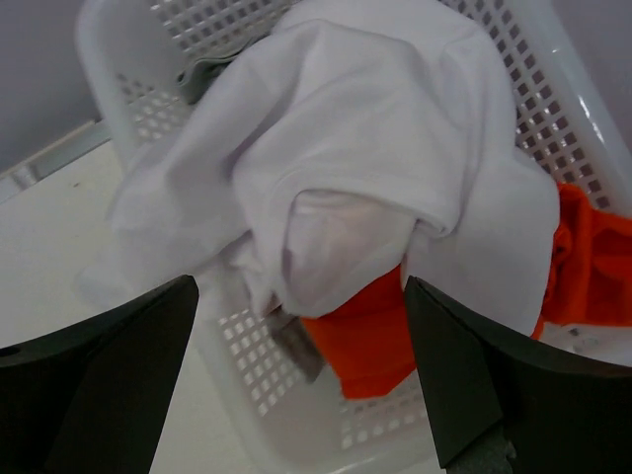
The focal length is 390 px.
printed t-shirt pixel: Can't see any printed t-shirt.
